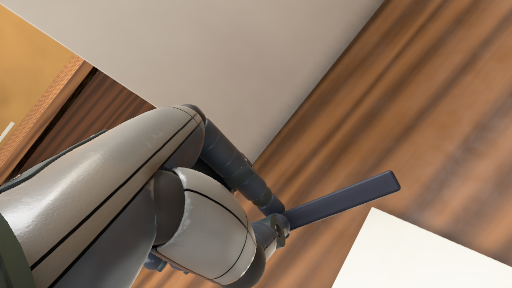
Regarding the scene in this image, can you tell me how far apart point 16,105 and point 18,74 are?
1.009 ft

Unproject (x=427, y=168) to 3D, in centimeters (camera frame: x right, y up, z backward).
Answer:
(19.0, -2.7, -30.8)

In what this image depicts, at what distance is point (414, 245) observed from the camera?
0.271 meters

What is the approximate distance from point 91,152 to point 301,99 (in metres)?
0.432

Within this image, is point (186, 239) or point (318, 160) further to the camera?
point (318, 160)

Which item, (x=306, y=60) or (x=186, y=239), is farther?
(x=306, y=60)

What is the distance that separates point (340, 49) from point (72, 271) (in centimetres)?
49.6

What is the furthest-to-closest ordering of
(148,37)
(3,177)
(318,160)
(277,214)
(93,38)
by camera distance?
(3,177), (318,160), (148,37), (93,38), (277,214)

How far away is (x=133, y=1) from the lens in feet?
0.994

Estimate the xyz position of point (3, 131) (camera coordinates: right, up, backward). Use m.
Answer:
(-2.481, 0.123, -2.733)

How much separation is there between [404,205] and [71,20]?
15.80 inches

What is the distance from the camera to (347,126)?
0.402 m

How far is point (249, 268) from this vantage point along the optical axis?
0.341ft

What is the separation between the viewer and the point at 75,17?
284 mm

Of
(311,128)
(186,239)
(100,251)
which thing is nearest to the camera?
(100,251)

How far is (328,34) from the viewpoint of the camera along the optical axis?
45.0 centimetres

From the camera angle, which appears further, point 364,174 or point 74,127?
point 74,127

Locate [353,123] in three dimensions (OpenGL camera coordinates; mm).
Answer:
(140, 29, -398)

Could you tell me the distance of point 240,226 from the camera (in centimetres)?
9.4

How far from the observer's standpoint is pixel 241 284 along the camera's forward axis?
0.341 feet

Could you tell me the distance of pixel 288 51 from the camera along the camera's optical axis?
427 millimetres

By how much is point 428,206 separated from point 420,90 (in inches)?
6.06

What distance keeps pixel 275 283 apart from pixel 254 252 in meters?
0.286
